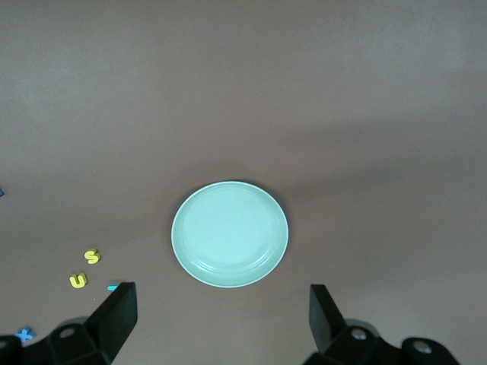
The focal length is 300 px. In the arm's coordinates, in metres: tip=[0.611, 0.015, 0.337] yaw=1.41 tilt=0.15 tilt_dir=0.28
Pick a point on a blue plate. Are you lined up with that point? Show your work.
Blue plate: pixel (229, 235)
Where the gripper would land: (223, 169)
Offset right in the image ~ 0.006 m
Offset up in the image ~ -0.119 m
Image right, in the arm's axes = (cos(yaw), sin(yaw)) = (cos(1.41), sin(1.41)) = (0.160, 0.987)
Image up, in the arm's axes = (-sin(yaw), cos(yaw)) = (-0.987, 0.160)
Move = offset right * image right + offset up * image up = 0.006 * (0.160, 0.987) + (-0.119) * (-0.987, 0.160) = (0.118, -0.013) m
New position = tip + move = (0.611, 0.015) + (0.118, -0.013) = (0.729, 0.002) m
Length of the move = sqrt(0.118**2 + (-0.013)**2) = 0.119 m
Lined up (within 0.02 m)? 0.119 >= 0.02, so no
